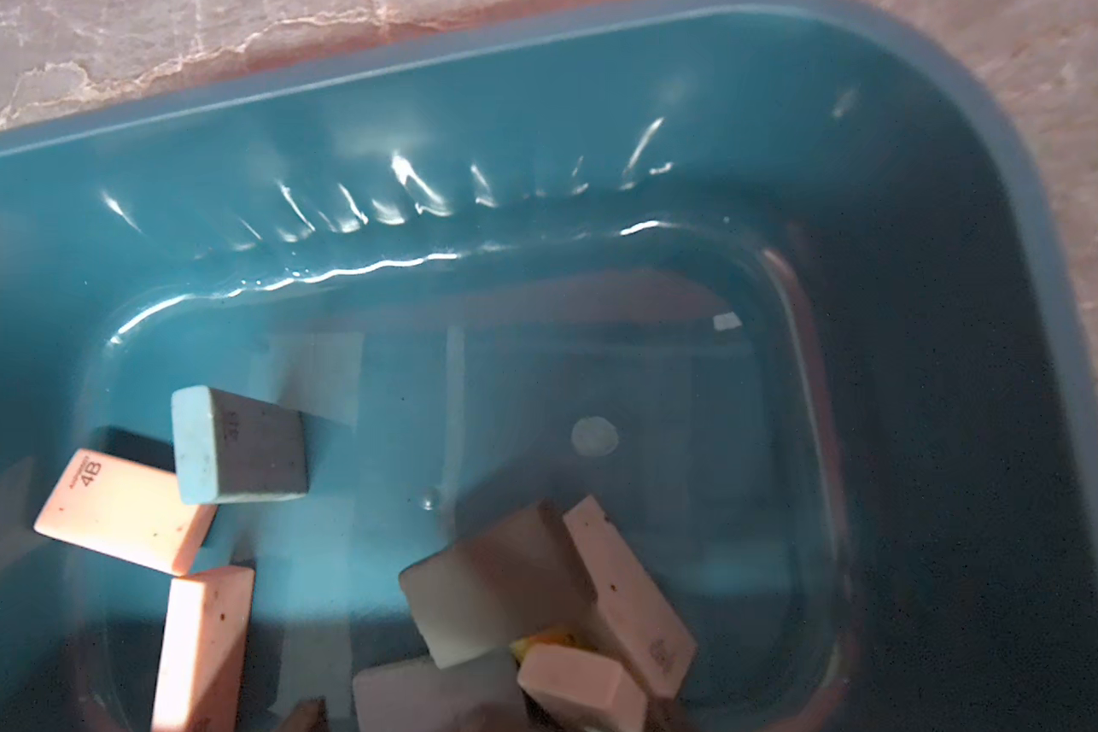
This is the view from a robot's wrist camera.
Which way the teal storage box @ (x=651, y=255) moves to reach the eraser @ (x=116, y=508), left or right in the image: left.
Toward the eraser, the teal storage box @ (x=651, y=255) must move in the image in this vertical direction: down.
